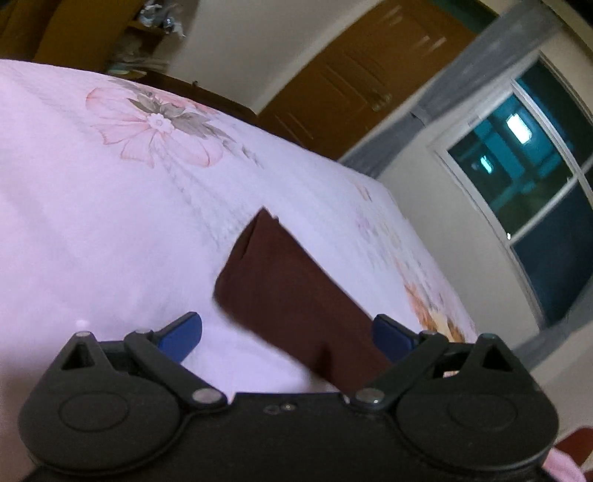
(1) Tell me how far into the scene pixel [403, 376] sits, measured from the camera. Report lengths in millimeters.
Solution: Roughly 67 millimeters from the viewpoint.
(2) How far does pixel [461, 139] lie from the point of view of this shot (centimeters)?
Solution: Estimated at 149.5 centimeters.
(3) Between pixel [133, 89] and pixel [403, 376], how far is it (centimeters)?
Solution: Close to 29.6 centimeters.
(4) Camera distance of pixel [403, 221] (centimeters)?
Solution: I'd estimate 90.7 centimeters.
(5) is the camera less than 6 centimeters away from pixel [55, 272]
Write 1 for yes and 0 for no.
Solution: 0
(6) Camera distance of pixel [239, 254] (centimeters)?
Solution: 17.7 centimeters.
